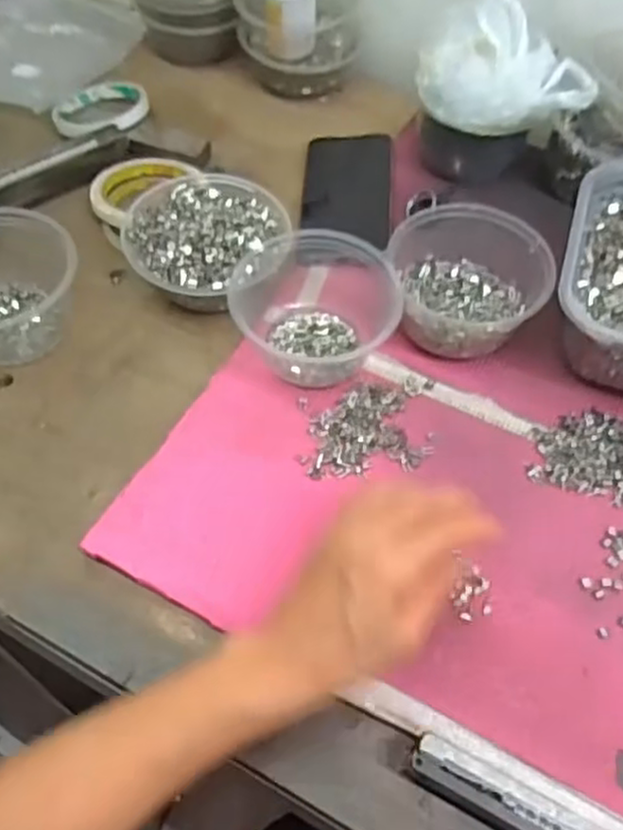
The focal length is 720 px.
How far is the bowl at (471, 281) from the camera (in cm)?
52.4
